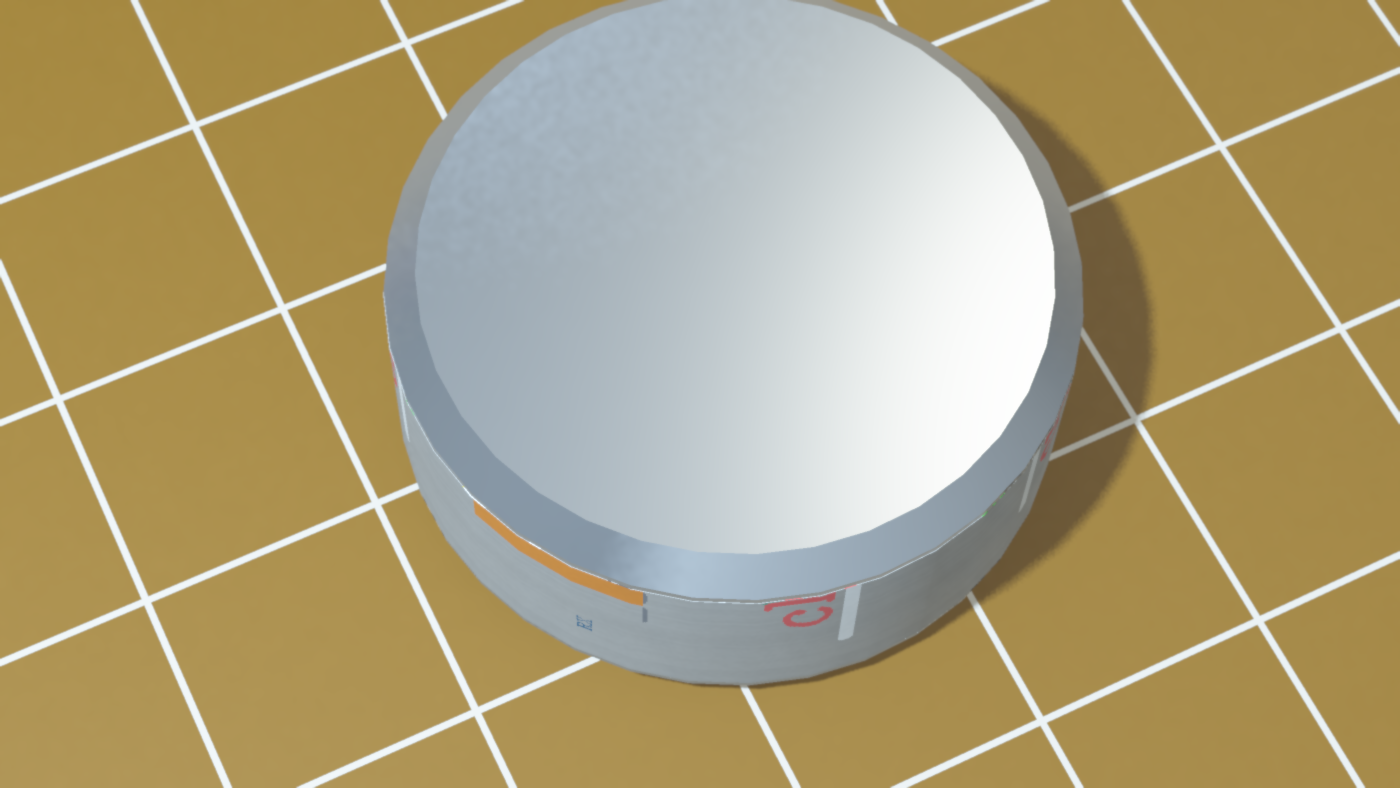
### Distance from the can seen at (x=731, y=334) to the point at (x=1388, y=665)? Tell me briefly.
About 9.5 cm.

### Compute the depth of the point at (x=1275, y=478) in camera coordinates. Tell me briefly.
38.7 cm, roughly.

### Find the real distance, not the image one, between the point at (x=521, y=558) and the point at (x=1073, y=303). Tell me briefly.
About 7.3 cm, straight-line.

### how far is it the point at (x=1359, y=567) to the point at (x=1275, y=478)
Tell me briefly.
Best guess: 1.6 cm.

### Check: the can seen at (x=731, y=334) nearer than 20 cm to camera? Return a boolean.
false

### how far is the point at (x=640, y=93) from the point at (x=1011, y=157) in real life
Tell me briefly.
Straight line: 4.6 cm.

